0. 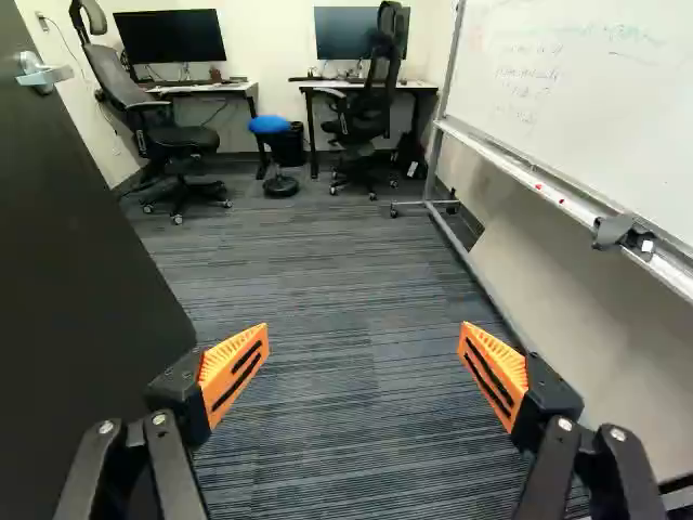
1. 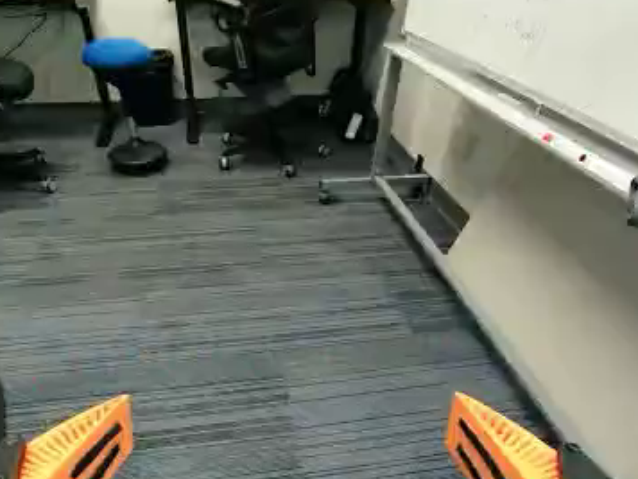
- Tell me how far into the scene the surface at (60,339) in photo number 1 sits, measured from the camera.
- 4.1 feet
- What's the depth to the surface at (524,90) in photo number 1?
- 3.8 feet
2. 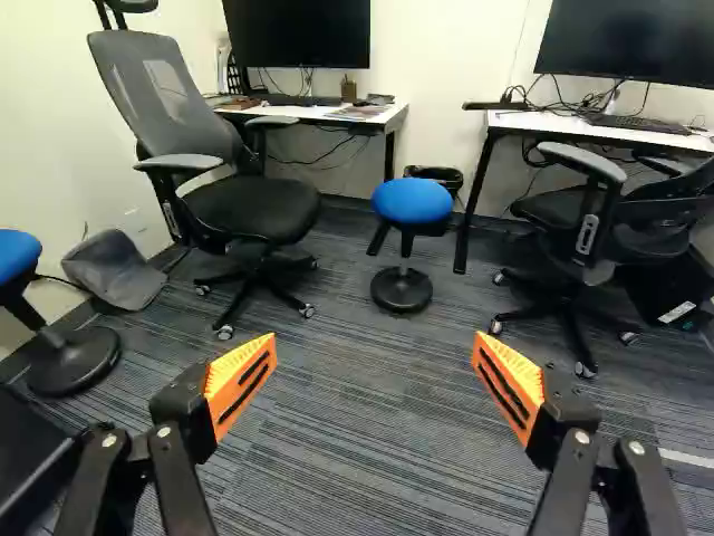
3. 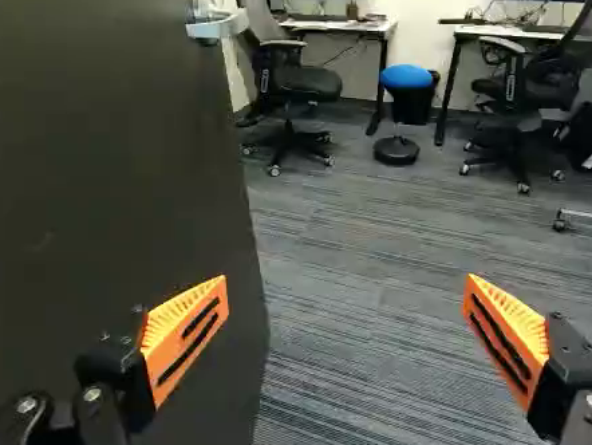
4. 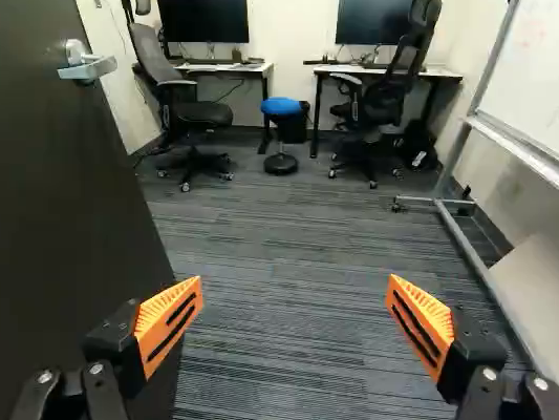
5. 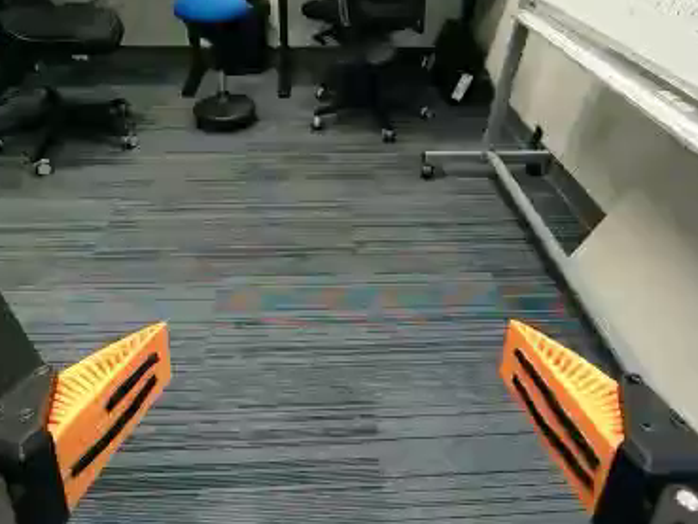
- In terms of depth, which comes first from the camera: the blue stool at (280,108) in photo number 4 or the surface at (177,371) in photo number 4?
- the surface at (177,371) in photo number 4
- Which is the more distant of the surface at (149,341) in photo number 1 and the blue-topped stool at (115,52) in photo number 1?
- the blue-topped stool at (115,52) in photo number 1
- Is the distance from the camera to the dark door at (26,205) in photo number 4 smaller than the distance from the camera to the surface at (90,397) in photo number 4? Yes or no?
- no
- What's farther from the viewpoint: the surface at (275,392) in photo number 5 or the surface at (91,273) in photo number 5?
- the surface at (91,273) in photo number 5
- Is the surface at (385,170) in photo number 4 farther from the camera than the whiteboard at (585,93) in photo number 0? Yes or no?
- yes
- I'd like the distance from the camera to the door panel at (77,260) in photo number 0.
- 1.9 feet
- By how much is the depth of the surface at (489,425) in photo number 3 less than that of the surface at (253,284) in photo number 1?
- 2.3 feet
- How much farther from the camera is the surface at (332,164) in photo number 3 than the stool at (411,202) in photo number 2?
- 3.8 feet
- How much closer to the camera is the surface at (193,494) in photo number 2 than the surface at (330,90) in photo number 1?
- 10.0 feet
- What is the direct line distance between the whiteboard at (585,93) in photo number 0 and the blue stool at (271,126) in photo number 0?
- 6.1 feet
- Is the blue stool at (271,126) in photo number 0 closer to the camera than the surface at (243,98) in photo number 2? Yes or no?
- no
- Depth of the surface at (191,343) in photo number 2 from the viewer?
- 3.9 feet
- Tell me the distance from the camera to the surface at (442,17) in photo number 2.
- 4.5 feet
